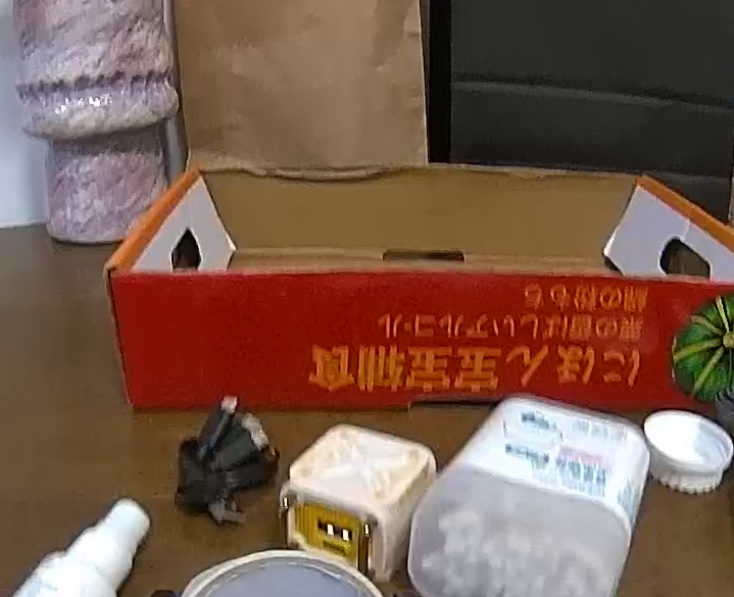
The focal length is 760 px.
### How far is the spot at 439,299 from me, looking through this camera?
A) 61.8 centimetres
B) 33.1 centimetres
B

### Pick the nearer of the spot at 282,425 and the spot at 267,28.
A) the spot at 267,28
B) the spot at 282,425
B

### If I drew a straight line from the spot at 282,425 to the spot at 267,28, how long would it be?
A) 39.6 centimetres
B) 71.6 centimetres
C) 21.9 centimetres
A

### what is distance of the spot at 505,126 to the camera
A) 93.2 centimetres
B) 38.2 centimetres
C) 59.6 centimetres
C

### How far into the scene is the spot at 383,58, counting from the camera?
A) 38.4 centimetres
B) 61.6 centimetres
B

